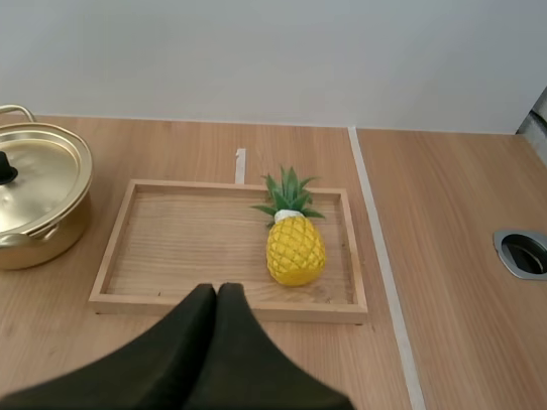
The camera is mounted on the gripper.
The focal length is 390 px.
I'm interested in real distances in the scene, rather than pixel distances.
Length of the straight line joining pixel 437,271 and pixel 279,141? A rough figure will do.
Approx. 0.27 metres.

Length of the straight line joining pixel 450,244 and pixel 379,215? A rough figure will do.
Approx. 0.09 metres.

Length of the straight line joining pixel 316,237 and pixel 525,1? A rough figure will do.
Approx. 0.38 metres.

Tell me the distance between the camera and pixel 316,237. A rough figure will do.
Approx. 0.38 metres.

